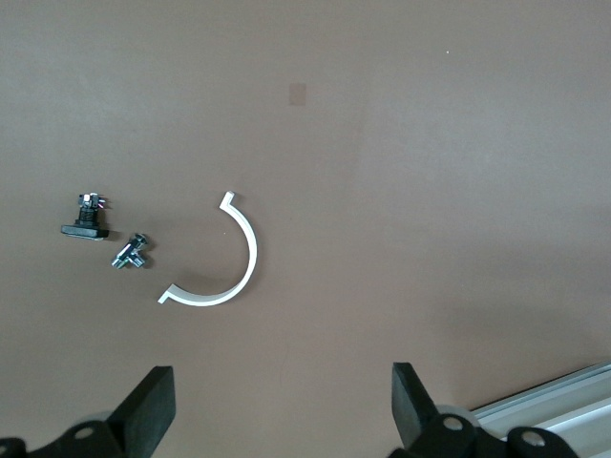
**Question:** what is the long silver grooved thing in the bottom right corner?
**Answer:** looks like a metal rail

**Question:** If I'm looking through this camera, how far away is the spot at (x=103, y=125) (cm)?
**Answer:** 51.5 centimetres

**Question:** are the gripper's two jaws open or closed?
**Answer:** open, spread wide apart

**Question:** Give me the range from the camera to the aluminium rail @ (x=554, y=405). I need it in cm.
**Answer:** 56.8 centimetres

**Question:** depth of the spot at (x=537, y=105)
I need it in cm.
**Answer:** 51.8 centimetres

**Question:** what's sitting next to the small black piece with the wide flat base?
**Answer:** a small dark and silvery cross-shaped fitting is next to it.

